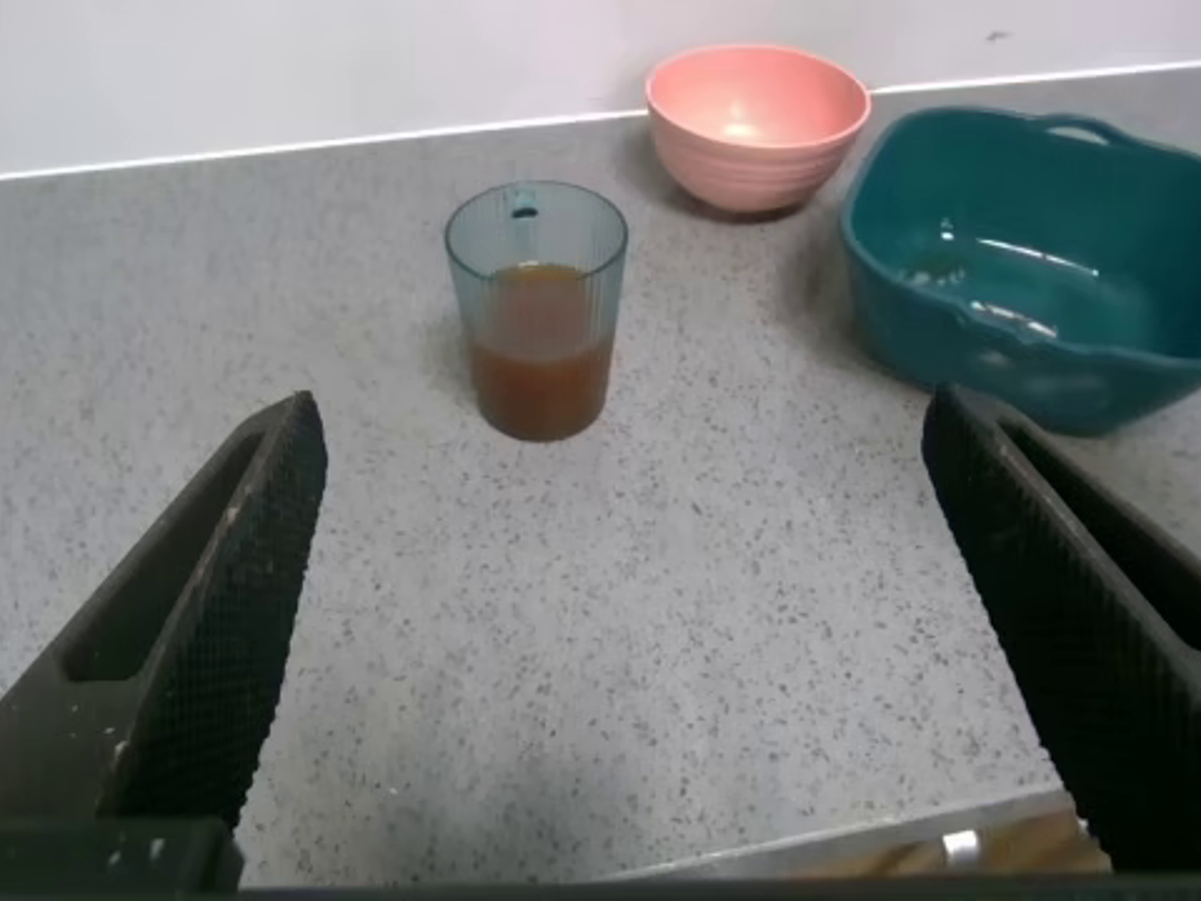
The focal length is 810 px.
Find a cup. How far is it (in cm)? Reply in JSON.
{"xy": [536, 306], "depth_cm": 35.8}
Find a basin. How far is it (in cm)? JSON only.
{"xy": [1069, 259], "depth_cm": 51.2}
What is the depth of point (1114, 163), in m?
0.480
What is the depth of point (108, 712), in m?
0.071
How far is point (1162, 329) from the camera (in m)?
0.461
